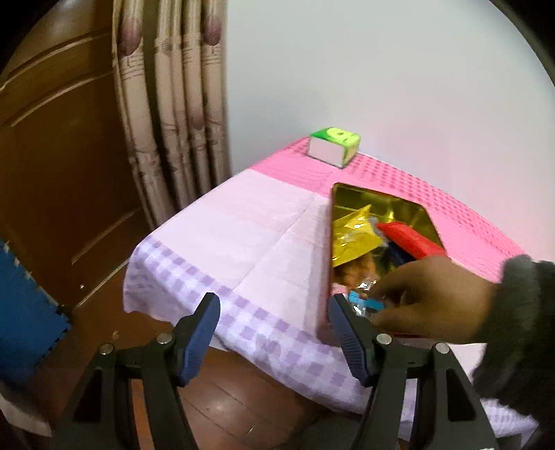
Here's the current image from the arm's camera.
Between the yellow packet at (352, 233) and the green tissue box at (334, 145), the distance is 288 millimetres.
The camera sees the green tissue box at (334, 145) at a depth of 441 millimetres.
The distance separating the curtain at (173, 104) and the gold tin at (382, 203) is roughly 681 millimetres.
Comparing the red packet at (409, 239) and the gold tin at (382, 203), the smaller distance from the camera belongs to the red packet.
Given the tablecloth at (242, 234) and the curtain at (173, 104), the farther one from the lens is the curtain.
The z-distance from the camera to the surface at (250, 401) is 534 millimetres.
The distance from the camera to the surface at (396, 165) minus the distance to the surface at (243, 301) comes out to 295 millimetres.
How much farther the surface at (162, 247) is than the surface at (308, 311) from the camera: 46 millimetres.
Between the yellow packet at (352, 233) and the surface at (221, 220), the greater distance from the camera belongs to the surface at (221, 220).
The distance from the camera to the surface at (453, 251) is 301 millimetres.
